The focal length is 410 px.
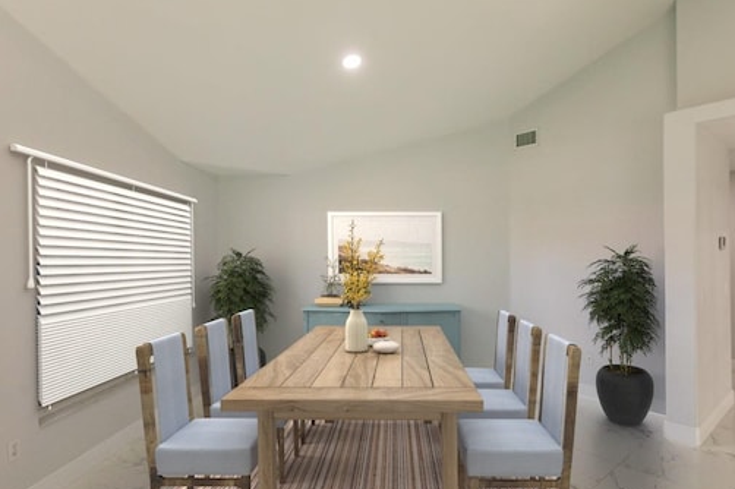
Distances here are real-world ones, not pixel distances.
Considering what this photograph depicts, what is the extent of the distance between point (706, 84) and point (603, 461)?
117 inches

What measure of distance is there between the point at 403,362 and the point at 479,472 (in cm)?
71

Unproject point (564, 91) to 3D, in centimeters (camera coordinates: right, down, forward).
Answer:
(211, -162, 425)

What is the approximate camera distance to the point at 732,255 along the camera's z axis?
4804 mm

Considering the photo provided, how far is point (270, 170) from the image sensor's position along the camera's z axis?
4.96 metres

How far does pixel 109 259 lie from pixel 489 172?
399 centimetres

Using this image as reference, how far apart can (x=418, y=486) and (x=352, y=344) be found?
95cm

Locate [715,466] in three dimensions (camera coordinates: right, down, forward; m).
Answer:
(2.40, 1.53, 2.59)

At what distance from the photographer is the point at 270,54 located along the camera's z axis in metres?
2.99

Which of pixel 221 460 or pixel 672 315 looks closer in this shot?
pixel 221 460

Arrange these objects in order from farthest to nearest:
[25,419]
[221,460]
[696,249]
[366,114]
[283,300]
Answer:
[283,300] → [366,114] → [696,249] → [25,419] → [221,460]

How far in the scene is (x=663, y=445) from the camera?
115 inches

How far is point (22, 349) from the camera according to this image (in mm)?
2493

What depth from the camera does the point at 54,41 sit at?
2632 millimetres

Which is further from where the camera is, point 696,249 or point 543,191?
point 543,191

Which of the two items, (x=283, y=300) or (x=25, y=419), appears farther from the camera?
(x=283, y=300)

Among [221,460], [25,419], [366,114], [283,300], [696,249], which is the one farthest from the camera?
[283,300]

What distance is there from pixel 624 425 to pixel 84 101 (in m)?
4.84

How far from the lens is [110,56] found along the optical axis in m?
2.77

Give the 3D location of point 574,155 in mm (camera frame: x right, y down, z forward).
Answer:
(2180, -922, 4150)

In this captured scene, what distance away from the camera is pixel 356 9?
2.69 m

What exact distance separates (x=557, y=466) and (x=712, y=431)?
2.38 m

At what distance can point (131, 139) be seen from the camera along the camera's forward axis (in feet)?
11.5
